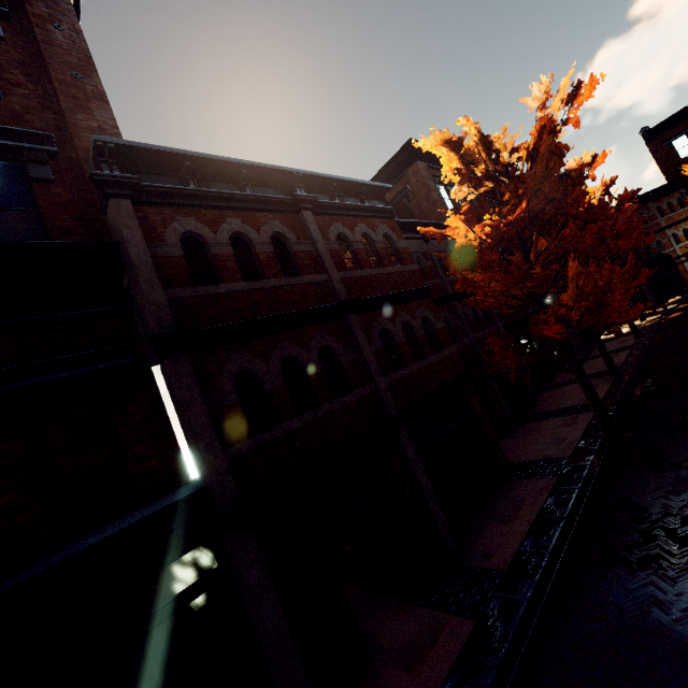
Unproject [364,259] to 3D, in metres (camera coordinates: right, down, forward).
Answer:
(0.58, -2.32, 9.44)

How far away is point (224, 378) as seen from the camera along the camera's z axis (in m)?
5.84

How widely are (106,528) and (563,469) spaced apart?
10.4 meters

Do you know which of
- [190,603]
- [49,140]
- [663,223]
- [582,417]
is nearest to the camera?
[190,603]

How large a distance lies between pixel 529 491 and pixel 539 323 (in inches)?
405

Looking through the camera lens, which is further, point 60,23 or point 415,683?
point 60,23

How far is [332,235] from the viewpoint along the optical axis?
8.92m

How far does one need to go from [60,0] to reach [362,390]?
10.1m

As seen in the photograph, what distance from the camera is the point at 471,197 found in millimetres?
11375

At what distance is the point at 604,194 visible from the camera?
64.6ft

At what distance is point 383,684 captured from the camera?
5.30m

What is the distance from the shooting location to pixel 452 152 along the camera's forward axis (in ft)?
33.8

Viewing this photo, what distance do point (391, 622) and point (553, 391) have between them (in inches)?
588

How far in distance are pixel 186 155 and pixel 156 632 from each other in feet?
25.5

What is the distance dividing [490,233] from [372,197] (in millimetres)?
3740

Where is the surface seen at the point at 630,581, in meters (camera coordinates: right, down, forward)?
(4.52, 3.74, 5.42)

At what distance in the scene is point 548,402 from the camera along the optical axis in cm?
1598

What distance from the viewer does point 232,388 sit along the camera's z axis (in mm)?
5840

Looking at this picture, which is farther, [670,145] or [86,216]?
[670,145]

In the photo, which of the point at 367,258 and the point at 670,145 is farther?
the point at 670,145

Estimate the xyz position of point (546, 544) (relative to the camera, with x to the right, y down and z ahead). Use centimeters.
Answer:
(401, 396, 680)

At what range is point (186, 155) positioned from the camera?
6.53 meters

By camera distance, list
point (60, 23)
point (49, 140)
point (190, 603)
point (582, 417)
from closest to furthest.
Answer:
1. point (190, 603)
2. point (49, 140)
3. point (60, 23)
4. point (582, 417)
